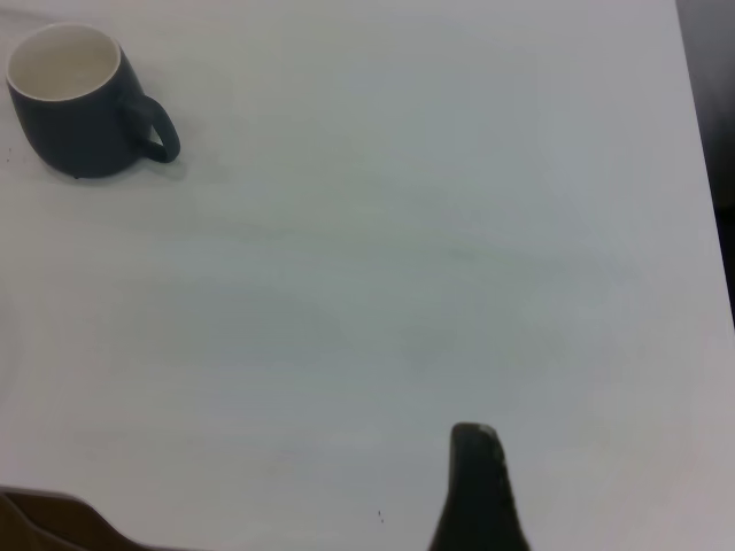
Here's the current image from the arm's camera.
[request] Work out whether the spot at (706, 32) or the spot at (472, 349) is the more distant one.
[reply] The spot at (706, 32)
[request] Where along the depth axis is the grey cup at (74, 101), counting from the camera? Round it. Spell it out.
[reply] Forty-nine centimetres
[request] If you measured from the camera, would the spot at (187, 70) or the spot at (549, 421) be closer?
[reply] The spot at (549, 421)
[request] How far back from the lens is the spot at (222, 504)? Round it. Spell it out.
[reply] Forty-five centimetres
